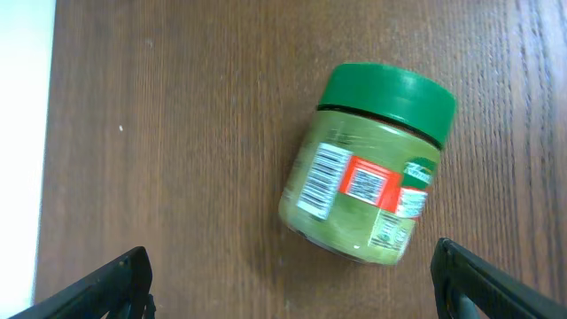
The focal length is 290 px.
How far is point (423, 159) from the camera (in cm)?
12.3
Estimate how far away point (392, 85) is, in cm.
12.2
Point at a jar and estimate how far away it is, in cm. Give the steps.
Position in the image: (361, 178)
Opposite edges: (334, 251), (402, 69)
Span in pixels = √((402 − 334)² + (251 − 69)²) = 194 px
Physical span ≈ 8.3 cm
Depth = focal length × physical span / span in pixels = 290 × 8.3 / 194 = 12.4 cm
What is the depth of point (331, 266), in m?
0.186
